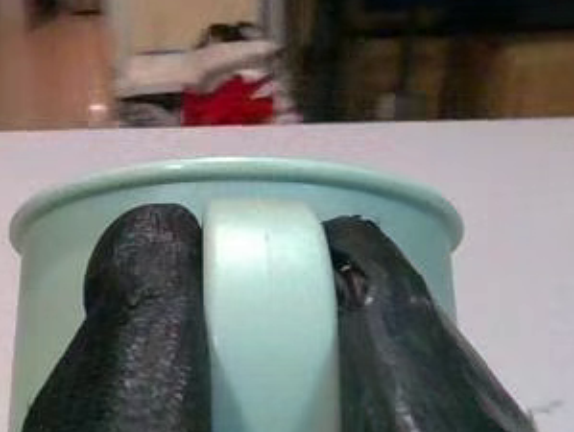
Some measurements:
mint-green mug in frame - Yes
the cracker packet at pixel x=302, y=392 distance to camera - Not visible
